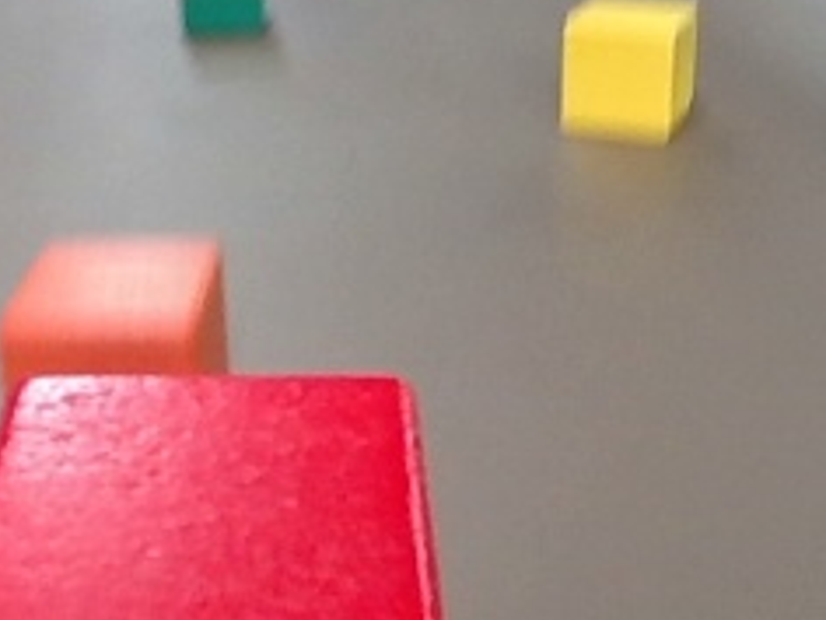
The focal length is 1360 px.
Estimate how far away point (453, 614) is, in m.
0.291
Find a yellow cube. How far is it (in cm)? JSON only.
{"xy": [628, 47], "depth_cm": 58.2}
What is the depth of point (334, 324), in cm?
42.9
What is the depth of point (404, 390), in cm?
16.1
